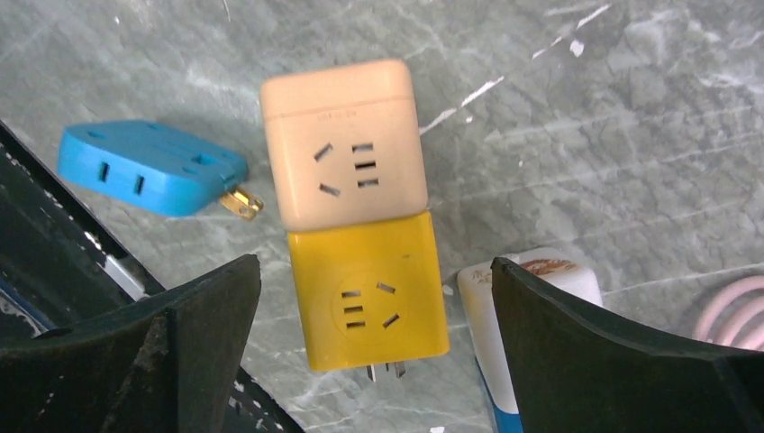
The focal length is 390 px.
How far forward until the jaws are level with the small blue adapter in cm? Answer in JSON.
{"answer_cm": 2.2}
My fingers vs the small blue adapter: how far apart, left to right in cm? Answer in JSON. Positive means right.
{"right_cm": -8.6}
